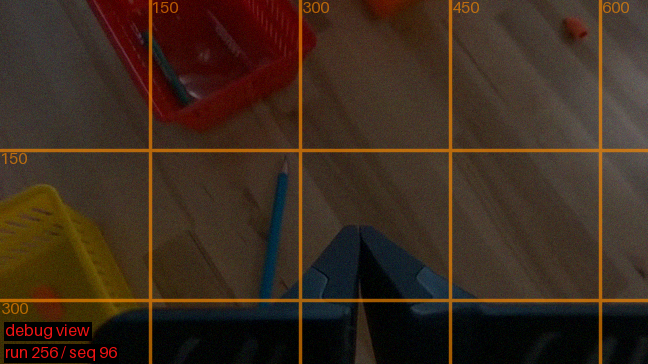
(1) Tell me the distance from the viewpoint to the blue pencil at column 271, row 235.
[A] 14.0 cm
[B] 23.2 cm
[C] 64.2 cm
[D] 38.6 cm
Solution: B
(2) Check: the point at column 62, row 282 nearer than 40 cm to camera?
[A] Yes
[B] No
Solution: A
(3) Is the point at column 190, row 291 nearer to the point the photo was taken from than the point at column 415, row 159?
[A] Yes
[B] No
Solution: A
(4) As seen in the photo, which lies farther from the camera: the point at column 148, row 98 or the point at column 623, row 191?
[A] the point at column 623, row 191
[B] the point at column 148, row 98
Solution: A
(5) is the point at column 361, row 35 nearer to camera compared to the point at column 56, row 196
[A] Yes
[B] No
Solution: B
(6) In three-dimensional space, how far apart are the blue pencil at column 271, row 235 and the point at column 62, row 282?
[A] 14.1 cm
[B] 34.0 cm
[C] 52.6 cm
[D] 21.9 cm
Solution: A
